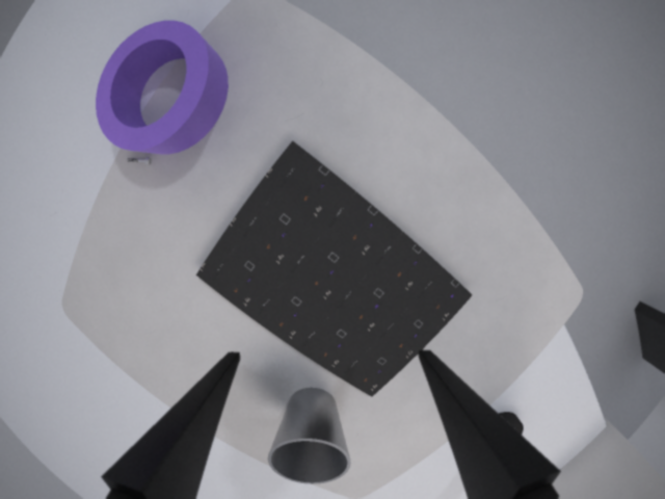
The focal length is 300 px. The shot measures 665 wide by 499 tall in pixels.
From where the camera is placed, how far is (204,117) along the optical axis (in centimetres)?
20.5

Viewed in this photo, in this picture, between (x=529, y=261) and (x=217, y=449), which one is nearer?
(x=529, y=261)

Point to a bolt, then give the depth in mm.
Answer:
(145, 160), 227 mm

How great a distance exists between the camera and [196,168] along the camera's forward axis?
0.781ft

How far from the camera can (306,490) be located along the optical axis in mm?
336

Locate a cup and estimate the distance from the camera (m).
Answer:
(310, 424), 0.225 m

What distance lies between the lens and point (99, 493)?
381 mm

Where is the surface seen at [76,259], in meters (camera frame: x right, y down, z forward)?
(-0.295, 0.011, 0.254)

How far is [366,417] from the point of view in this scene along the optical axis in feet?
0.98

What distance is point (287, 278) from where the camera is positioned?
24.9cm

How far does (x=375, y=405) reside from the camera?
0.30 m

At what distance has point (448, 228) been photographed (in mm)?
254

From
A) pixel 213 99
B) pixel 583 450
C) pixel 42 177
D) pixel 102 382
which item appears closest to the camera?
pixel 213 99

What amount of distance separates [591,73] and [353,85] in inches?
73.21

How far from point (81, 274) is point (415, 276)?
0.36 metres

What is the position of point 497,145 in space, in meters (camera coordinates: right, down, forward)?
(0.727, -0.461, 1.121)

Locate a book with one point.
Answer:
(331, 273)

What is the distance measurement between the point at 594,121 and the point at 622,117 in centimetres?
33.7

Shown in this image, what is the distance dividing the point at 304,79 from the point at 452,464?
50.9 cm

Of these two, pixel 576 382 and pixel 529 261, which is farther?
pixel 576 382
